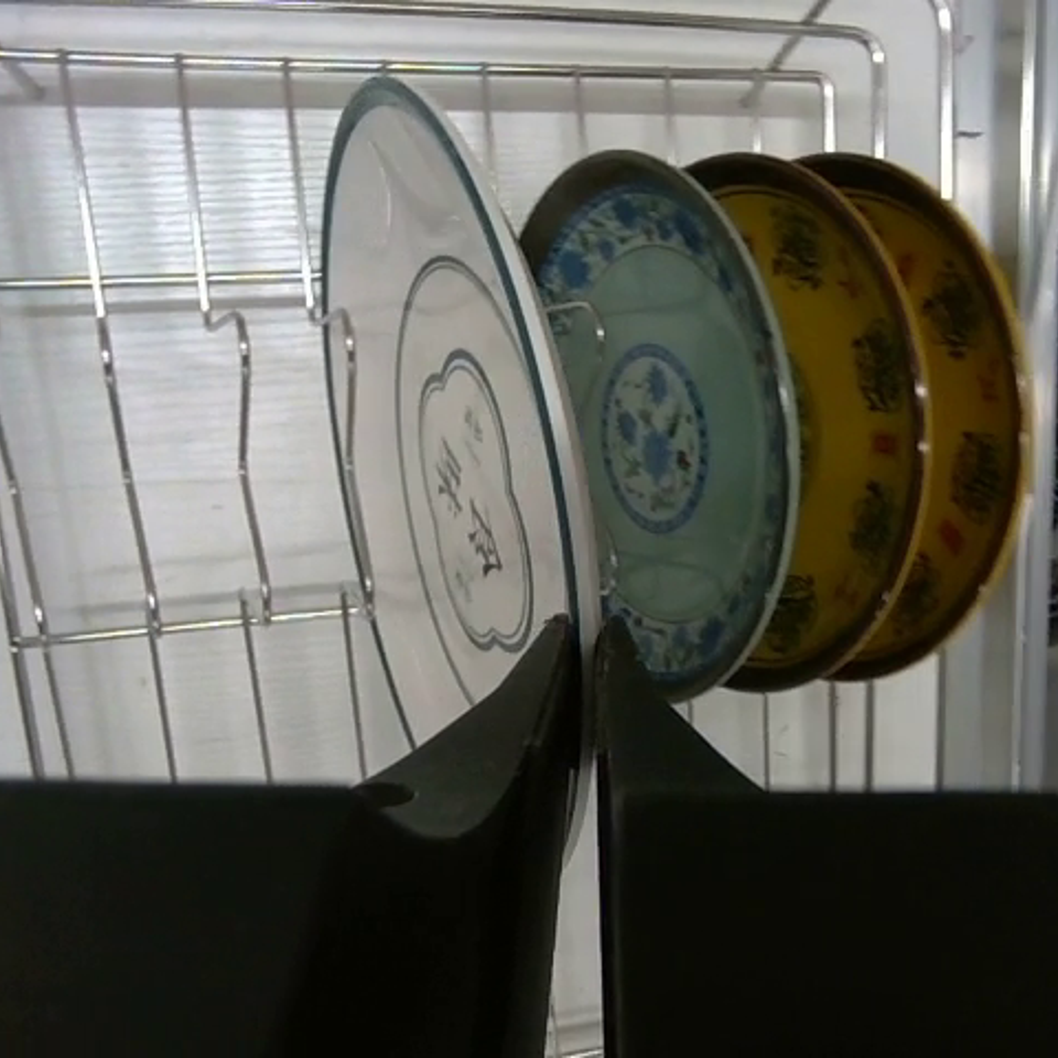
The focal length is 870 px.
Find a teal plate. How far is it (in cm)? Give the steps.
Position in the image: (651, 287)
Endpoints: (620, 150), (736, 667)
Size in the image = √((736 − 620)² + (667 − 150)²) = 530 px
Real size ≈ 13.2 cm
Distance = focal length × real size / size in the image = 870 × 13.2 / 530 = 21.7 cm
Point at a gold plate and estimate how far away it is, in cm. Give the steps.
Position in the image: (827, 270)
Endpoints: (797, 165), (835, 666)
Size in the image = √((835 − 797)² + (666 − 165)²) = 502 px
Real size ≈ 12.5 cm
Distance = focal length × real size / size in the image = 870 × 12.5 / 502 = 21.7 cm
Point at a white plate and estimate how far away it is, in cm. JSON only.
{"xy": [474, 552], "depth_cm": 19.8}
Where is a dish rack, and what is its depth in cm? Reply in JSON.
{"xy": [146, 605], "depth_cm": 29.8}
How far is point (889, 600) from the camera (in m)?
0.206
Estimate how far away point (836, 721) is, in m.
0.367
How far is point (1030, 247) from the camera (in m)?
0.395
